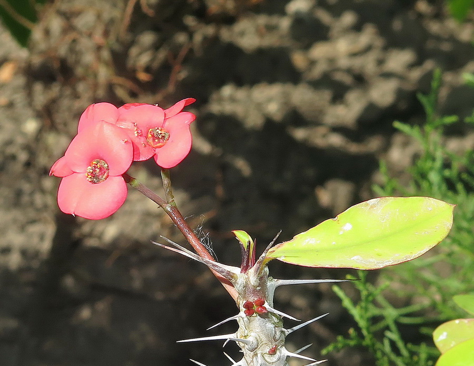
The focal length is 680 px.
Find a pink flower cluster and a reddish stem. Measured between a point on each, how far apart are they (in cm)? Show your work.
Pink flower cluster: pixel (118, 152), depth: about 14.3 cm
Reddish stem: pixel (181, 227), depth: about 14.0 cm
Difference across the image: about 2.0 cm
Depth difference = 14.3 - 14.0 = 0.3 cm
Distance = sqrt(difference across the image^2 + depth difference^2) = sqrt(2.0^2 + 0.3^2) = 2.0 cm
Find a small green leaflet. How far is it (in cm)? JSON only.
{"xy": [371, 235], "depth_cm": 14.5}
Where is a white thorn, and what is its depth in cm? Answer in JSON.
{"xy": [304, 282], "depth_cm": 14.3}
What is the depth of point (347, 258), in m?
0.139
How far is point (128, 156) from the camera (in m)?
0.143
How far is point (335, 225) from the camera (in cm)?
14.7
